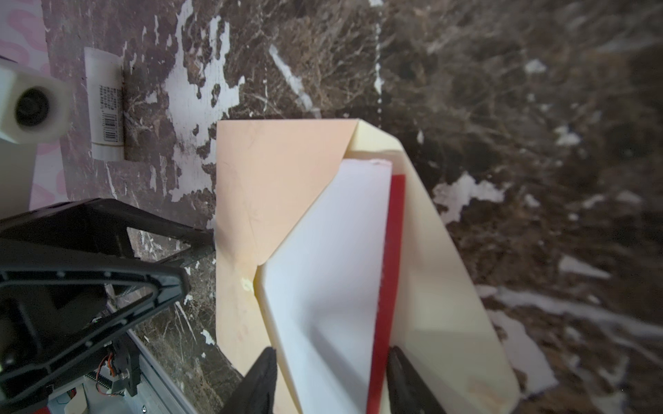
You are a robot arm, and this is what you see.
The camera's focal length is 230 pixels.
Q1. In the image, which direction should the envelope at (279, 158) be nudged to increase its distance from the white glue stick at (102, 62), left or right?
(a) right
(b) left
A1. (a)

Q2. Suppose you list the objects from nearest to farthest relative to the camera. Is the envelope at (279, 158) listed earlier than the white glue stick at (102, 62)?
(a) yes
(b) no
A2. (a)

Q3. If a grayscale depth render shows close things white and distant things black, which would be blacker, the envelope at (279, 158) or the white glue stick at (102, 62)?
(a) the envelope
(b) the white glue stick
A3. (b)

Q4. In this photo, which edge of the white glue stick at (102, 62) faces toward the envelope at (279, 158): left or right?
(a) right
(b) left
A4. (a)

